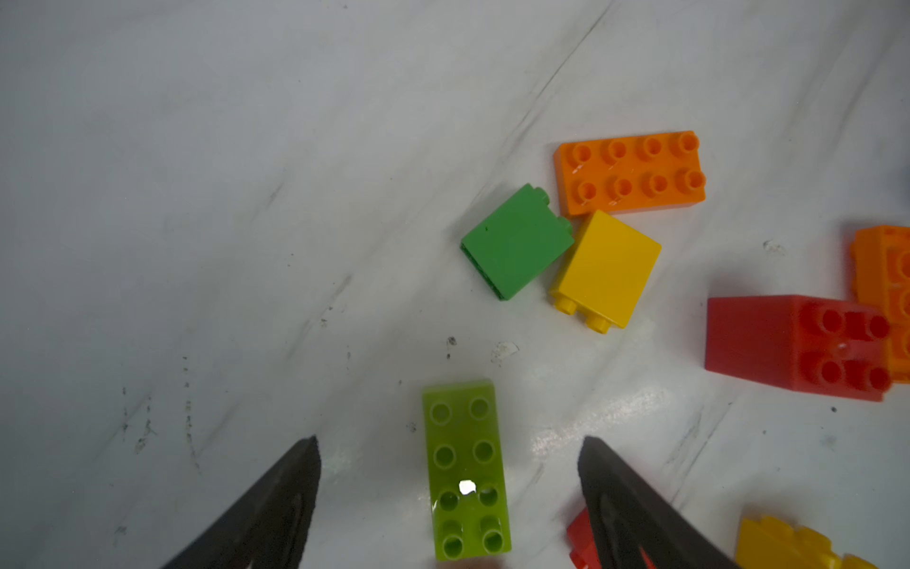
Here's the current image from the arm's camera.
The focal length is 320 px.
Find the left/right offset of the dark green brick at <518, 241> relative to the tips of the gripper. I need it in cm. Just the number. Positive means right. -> 2.8
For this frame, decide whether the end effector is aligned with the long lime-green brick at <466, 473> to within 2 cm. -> Nope
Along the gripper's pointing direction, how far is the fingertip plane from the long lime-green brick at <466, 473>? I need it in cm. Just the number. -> 2.0
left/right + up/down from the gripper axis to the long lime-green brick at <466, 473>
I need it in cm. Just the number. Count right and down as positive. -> 0.6, 3.8
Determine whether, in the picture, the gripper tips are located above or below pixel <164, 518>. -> Above
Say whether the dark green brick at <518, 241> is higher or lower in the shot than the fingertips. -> Higher
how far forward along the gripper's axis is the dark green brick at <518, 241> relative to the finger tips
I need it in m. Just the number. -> 0.064
